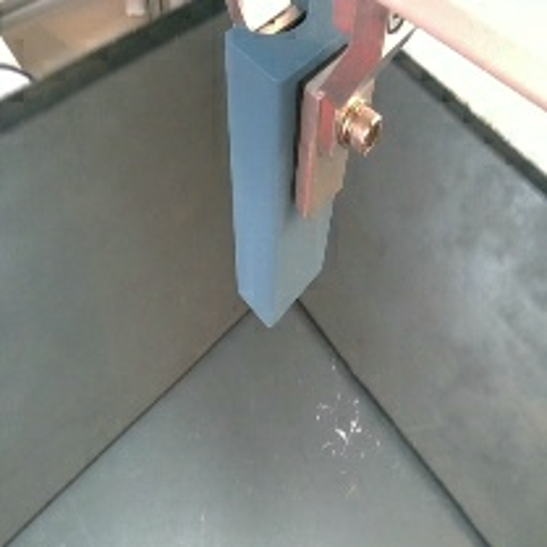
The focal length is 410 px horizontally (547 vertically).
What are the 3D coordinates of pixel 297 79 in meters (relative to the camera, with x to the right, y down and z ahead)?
(0.007, -0.042, 0.117)

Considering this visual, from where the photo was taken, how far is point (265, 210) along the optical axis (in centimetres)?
15.1

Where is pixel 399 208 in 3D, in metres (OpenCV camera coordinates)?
(0.120, -0.047, 0.393)

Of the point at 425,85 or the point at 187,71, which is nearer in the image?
the point at 187,71

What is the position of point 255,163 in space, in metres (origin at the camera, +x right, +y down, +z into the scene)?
(-0.006, -0.029, 0.141)

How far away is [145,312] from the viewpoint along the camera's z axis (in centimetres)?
36.7

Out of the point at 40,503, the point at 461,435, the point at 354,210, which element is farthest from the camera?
the point at 354,210

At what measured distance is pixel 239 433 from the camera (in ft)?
1.271

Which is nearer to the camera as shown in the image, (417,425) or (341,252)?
(417,425)

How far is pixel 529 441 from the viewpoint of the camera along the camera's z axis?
347mm

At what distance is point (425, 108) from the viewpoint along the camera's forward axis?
387 millimetres

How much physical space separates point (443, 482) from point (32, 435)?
35.3cm

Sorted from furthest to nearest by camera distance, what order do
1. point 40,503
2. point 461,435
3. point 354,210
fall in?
point 354,210 → point 461,435 → point 40,503

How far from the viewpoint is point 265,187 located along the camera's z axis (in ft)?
0.469

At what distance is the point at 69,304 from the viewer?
32.9 cm

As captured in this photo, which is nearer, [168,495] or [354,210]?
[168,495]

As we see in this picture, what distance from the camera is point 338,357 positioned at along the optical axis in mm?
427

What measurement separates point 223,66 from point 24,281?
0.716ft

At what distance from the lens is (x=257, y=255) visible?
0.171 m

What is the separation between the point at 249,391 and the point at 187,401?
6.1cm

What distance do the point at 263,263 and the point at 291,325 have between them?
0.270 m

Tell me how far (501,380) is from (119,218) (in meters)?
0.342

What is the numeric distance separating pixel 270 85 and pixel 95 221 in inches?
10.27
